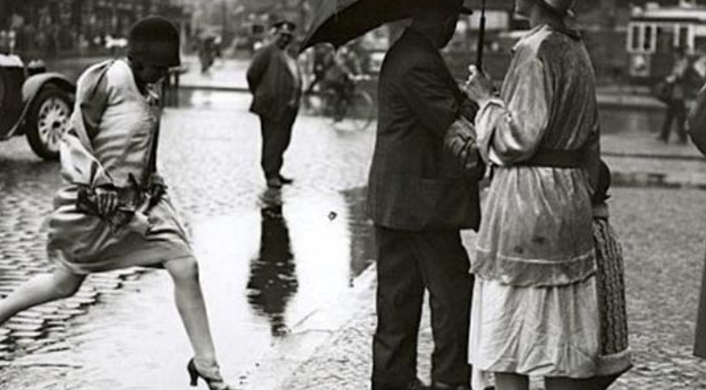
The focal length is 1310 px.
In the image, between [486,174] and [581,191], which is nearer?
[581,191]

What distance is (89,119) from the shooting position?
5.59 m

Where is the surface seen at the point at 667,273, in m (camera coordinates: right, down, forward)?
(2.29, 0.57, 9.53)

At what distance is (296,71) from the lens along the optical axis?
45.6ft

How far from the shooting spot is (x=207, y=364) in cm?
579

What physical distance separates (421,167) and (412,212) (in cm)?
20

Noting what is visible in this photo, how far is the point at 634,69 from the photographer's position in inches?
1759

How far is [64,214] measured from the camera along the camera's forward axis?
18.7ft

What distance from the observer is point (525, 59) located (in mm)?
4427

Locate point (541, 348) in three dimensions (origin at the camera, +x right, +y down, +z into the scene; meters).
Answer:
(0.64, 0.52, 4.44)

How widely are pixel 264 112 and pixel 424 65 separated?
26.6ft

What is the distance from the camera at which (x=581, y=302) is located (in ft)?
14.8

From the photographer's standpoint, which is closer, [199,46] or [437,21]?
[437,21]

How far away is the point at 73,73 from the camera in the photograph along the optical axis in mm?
23006

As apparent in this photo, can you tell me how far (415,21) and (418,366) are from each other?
5.81 feet

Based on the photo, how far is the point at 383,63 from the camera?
228 inches

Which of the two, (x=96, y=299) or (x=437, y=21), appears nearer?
(x=437, y=21)

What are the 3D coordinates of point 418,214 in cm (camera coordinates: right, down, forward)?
(29, 8, 571)

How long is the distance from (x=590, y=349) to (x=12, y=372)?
119 inches

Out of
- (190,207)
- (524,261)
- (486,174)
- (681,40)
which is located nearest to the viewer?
(524,261)

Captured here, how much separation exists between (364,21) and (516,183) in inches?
67.6

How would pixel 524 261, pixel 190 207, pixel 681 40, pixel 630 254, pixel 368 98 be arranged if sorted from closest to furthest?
pixel 524 261, pixel 630 254, pixel 190 207, pixel 368 98, pixel 681 40

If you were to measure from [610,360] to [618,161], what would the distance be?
50.6 ft
